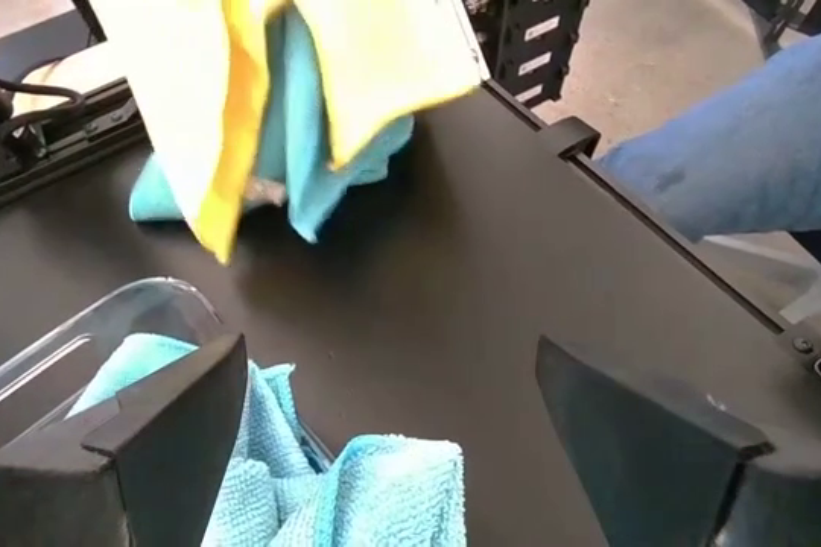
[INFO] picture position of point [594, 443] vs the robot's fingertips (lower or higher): lower
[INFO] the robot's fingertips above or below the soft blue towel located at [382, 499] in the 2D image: above
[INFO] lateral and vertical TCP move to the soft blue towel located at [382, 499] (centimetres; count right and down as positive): [+0, +5]
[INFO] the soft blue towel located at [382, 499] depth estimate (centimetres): 14
